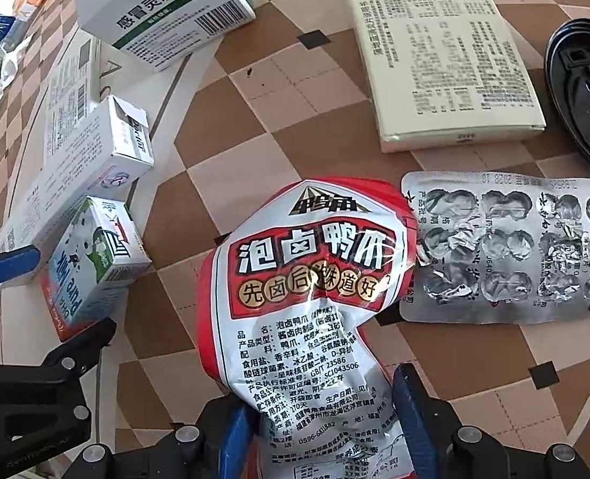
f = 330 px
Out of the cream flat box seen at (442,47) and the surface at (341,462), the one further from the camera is the cream flat box seen at (442,47).
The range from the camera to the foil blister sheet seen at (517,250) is 4.9 in.
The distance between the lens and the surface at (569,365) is 4.4 in.
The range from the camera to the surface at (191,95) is 7.4 in.
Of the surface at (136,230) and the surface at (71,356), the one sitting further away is the surface at (136,230).
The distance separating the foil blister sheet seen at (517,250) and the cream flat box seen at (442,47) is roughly 4.0 in.
